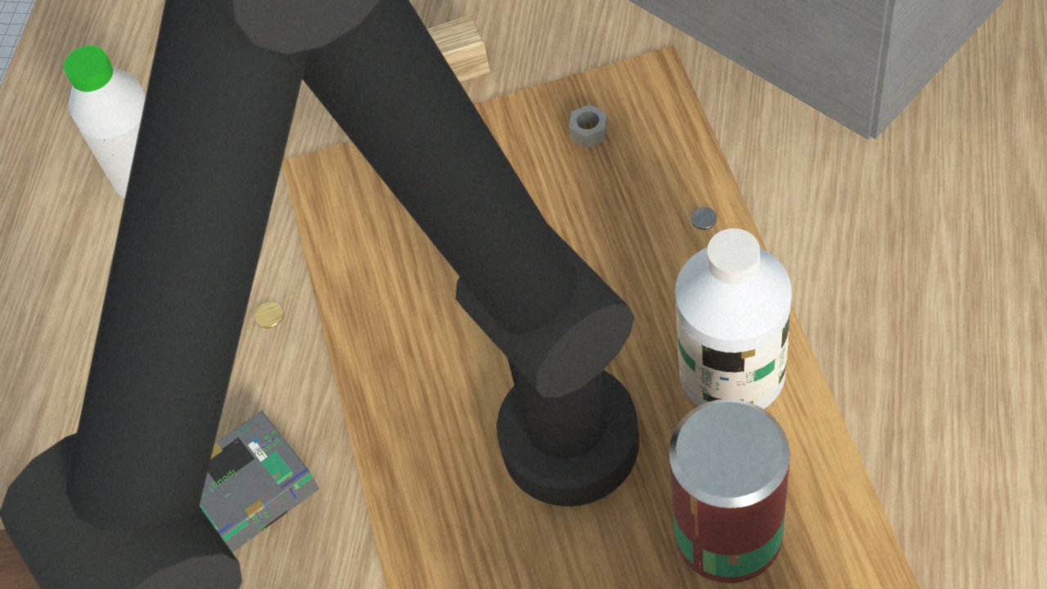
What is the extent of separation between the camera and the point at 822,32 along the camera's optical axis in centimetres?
103.0

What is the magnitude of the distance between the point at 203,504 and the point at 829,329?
0.42 metres

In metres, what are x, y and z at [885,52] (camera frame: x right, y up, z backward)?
(0.239, 0.159, -1.003)

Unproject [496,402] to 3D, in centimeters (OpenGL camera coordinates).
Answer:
(-1.8, -7.1, -100.3)

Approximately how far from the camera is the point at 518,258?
72.9 cm

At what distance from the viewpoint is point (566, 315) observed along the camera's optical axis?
2.595ft

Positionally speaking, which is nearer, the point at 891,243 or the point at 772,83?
the point at 891,243

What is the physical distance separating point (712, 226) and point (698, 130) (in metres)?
0.09

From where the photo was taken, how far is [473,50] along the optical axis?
1125mm

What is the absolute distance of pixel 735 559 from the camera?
34.76 inches

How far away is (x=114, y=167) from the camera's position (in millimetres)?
1091

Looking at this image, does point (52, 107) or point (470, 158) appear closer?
point (470, 158)

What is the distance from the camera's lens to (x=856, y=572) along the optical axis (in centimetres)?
91.6

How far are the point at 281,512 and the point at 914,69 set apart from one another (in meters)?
0.53

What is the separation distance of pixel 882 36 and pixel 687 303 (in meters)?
0.24

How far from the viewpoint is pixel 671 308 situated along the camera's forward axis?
3.363 feet

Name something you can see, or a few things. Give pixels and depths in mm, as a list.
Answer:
- can (729, 489): 821 mm
- nut (586, 118): 1110 mm

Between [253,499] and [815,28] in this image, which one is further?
[815,28]
